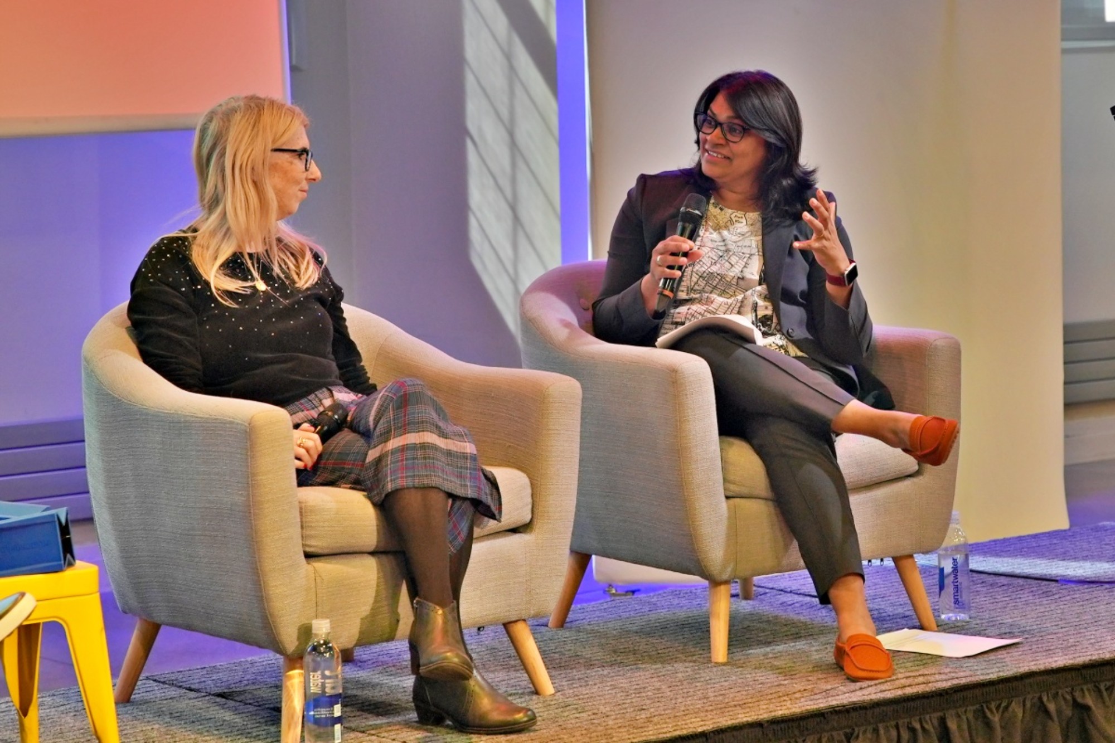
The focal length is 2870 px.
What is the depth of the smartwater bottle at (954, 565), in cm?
715.6
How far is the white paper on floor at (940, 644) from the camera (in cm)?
634.8
